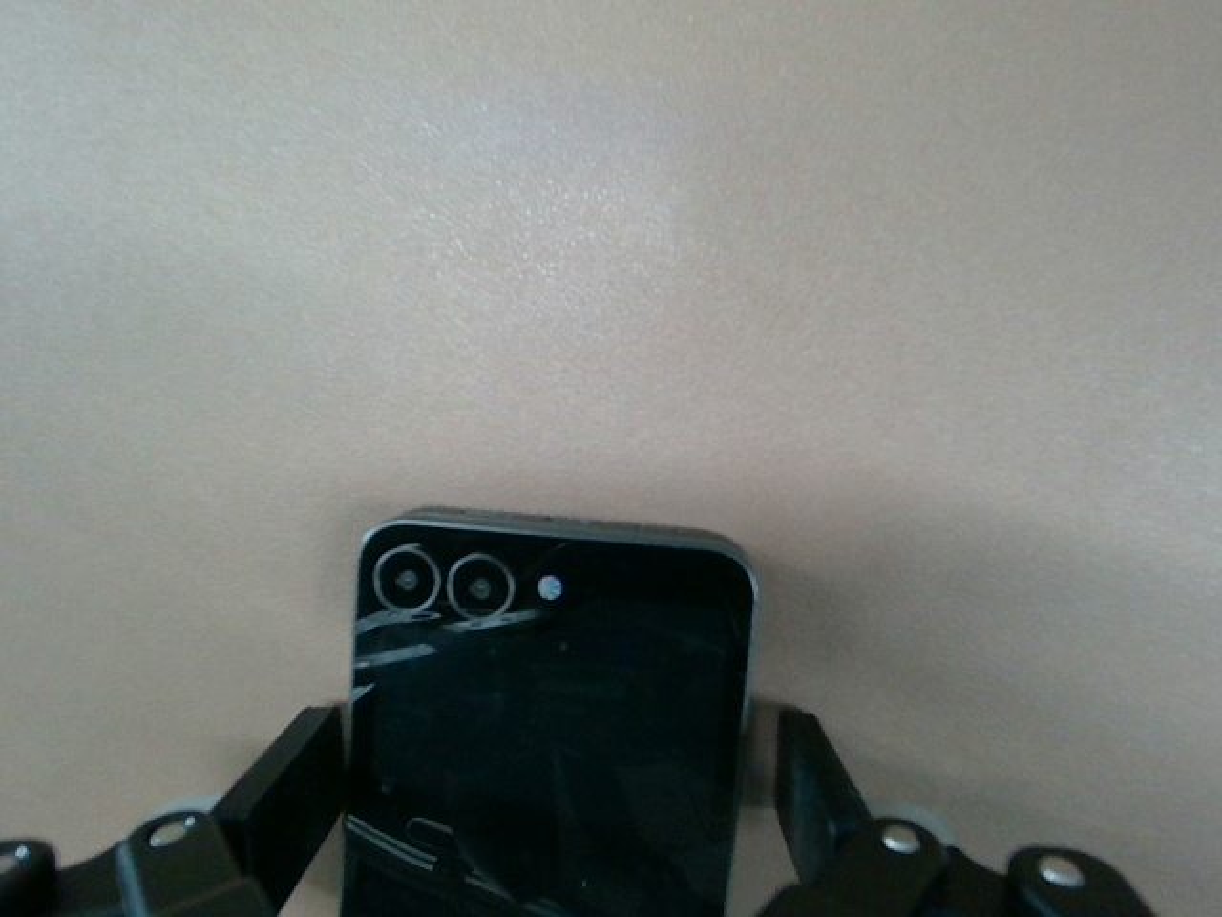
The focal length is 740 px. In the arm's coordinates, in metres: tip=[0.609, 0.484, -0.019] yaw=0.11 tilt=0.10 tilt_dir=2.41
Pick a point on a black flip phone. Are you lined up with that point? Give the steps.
Black flip phone: at (550, 726)
Spot straight below the gripper: (566, 730)
Gap right in the image ≈ 0.001 m
Gap up in the image ≈ 0.014 m
Image right, in the arm's axes = (cos(yaw), sin(yaw)) = (cos(0.11), sin(0.11)) = (0.994, 0.110)
Image up, in the arm's axes = (-sin(yaw), cos(yaw)) = (-0.110, 0.994)
Move = gap right * image right + gap up * image up = 0.001 * (0.994, 0.110) + 0.014 * (-0.110, 0.994) = (-0.001, 0.014) m
New position = tip + move = (0.609, 0.484) + (-0.001, 0.014) = (0.608, 0.498) m
Distance to move = sqrt((-0.001)^2 + 0.014^2) = 0.014 m
Lined up (within 0.02 m)? 0.014 < 0.02, so yes
